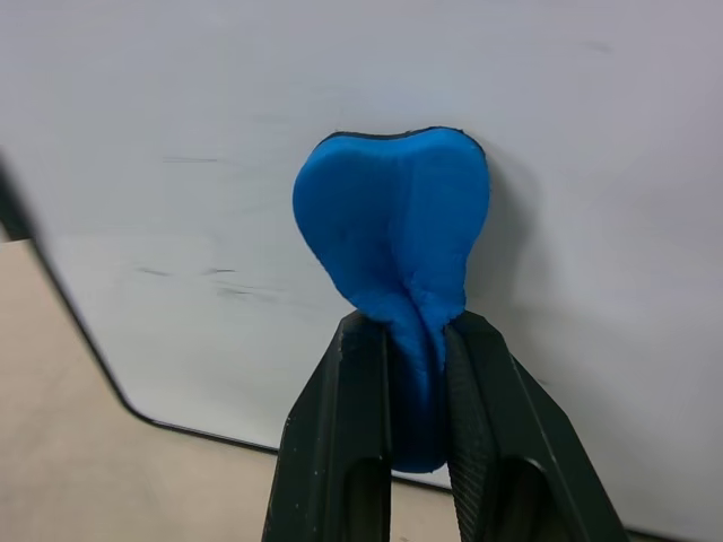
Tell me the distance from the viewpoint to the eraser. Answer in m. It's 0.082 m away.
